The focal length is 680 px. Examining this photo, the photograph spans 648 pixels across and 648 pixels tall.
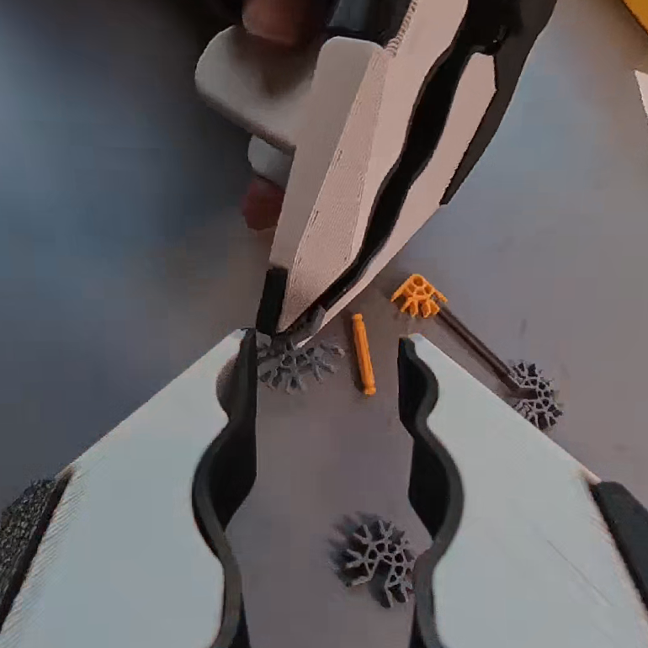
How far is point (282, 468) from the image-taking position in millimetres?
179

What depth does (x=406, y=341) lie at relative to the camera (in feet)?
0.468

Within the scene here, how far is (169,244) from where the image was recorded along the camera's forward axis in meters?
0.200

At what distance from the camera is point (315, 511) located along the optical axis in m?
0.176

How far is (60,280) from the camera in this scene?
182 mm

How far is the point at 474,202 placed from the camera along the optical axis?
25.6 centimetres

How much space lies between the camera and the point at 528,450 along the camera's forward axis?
3.90 inches

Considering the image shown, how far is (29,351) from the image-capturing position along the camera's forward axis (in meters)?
0.170

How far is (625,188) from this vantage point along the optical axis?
29.5 centimetres
